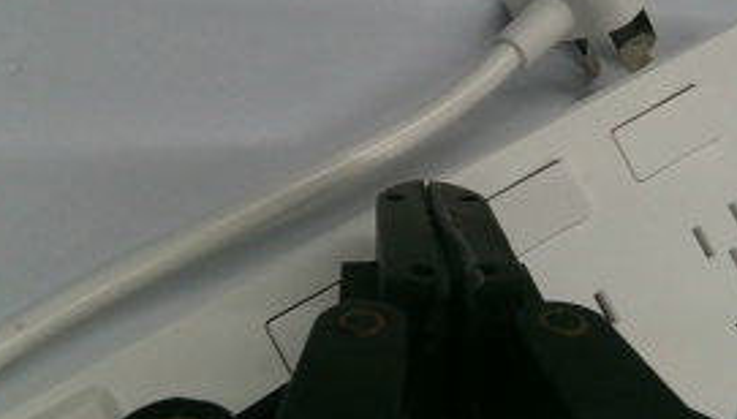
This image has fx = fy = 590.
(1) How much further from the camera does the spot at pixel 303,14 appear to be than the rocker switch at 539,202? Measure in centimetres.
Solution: 2.4
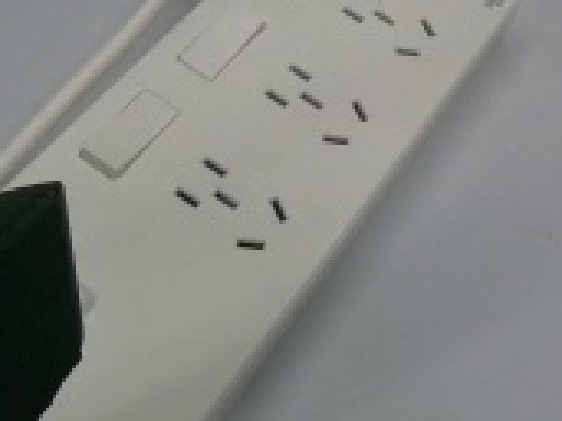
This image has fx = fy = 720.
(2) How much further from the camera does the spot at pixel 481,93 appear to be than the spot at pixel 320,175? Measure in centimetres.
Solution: 4.3
